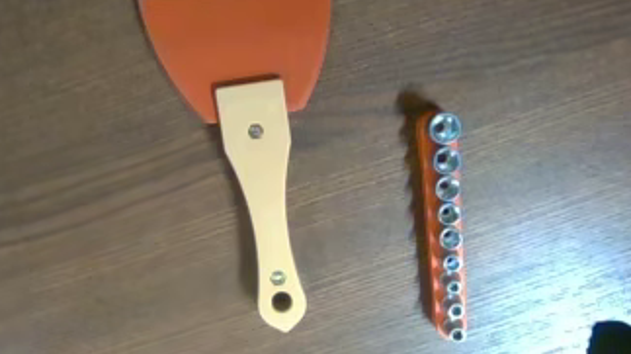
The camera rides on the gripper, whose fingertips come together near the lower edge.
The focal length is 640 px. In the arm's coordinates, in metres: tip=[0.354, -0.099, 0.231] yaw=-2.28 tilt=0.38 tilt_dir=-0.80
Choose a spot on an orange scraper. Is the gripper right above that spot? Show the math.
Orange scraper: at (237, 30)
Where the gripper would land: (258, 164)
Gap right in the image ≈ -0.011 m
Gap up in the image ≈ 0.068 m
Image right, in the arm's axes = (cos(yaw), sin(yaw)) = (cos(-2.28), sin(-2.28)) = (-0.651, -0.759)
Image up, in the arm's axes = (-sin(yaw), cos(yaw)) = (0.759, -0.651)
Move = gap right · image right + gap up · image up = -0.011 · (-0.651, -0.759) + 0.068 · (0.759, -0.651) = (0.059, -0.036) m
Target = tip + move = (0.354, -0.099) + (0.059, -0.036) = (0.413, -0.135) m
Length of the move = √(0.059² + (-0.036)²) = 0.069 m
Lined up (within 0.02 m)? 0.069 ≥ 0.02, so no
